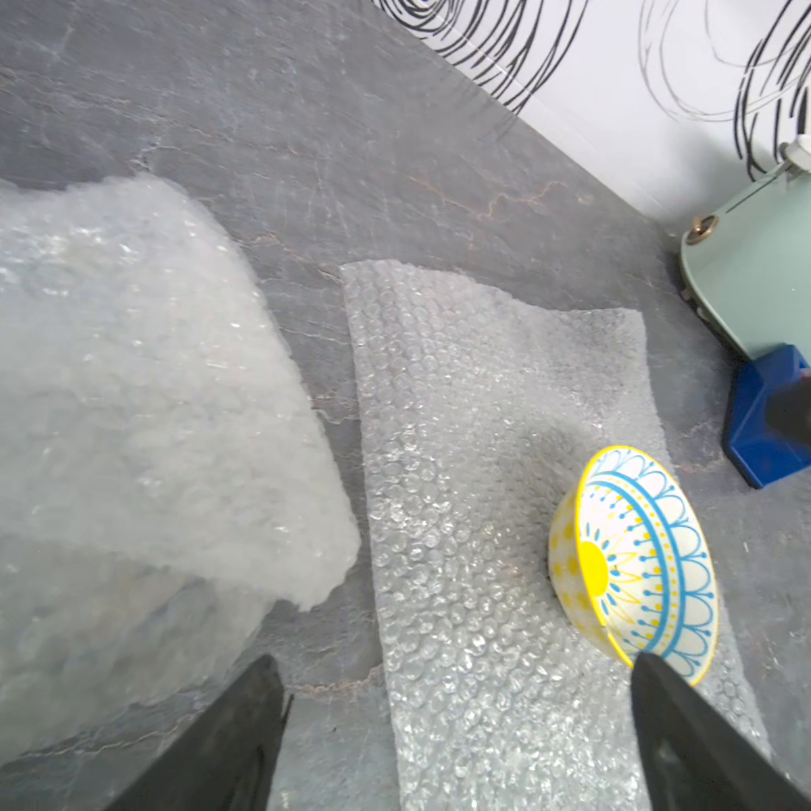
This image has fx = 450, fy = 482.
From the gripper's fingertips, is the bubble wrap near x=497, y=386 at most 100 mm away in a straight line?
(A) Yes
(B) No
B
Horizontally in the photo, is the path from the bubble wrap near x=497, y=386 to the bowl near x=632, y=576 to the right or to the left?
(A) right
(B) left
A
For the bowl near x=632, y=576 to reach the bubble wrap near x=497, y=386, which vertical direction in the image does it need to move?
(A) up
(B) down
A
